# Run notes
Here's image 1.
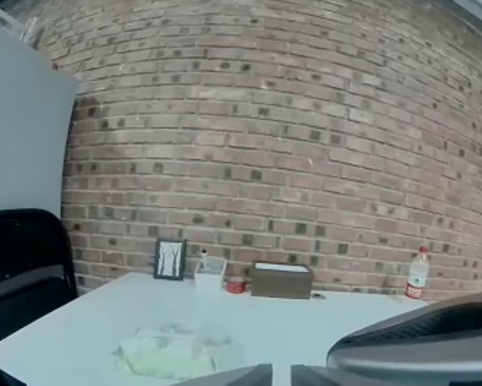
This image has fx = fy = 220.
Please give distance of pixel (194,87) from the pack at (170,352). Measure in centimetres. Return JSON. {"result_cm": 86.8}
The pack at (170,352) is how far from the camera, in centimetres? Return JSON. {"result_cm": 26.4}
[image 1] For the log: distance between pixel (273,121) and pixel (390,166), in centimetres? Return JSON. {"result_cm": 49.3}
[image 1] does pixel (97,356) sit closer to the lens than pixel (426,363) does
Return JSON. {"result": false}
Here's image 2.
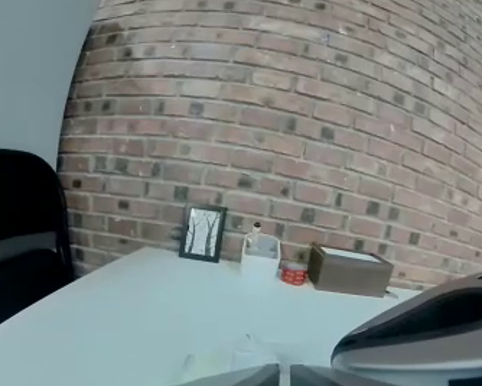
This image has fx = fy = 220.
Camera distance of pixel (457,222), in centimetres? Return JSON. {"result_cm": 53.8}
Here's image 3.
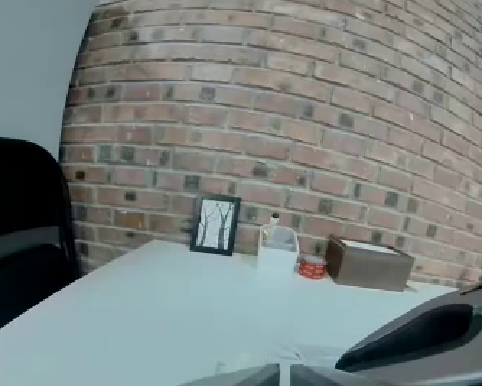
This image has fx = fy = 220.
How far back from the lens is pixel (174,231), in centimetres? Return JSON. {"result_cm": 60.8}
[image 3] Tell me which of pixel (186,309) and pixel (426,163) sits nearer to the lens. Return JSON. {"result": "pixel (186,309)"}
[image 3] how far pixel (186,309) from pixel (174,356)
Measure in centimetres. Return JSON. {"result_cm": 9.5}
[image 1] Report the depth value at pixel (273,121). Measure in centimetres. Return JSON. {"result_cm": 82.1}
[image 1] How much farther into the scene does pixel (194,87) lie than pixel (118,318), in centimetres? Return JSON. {"result_cm": 41.5}
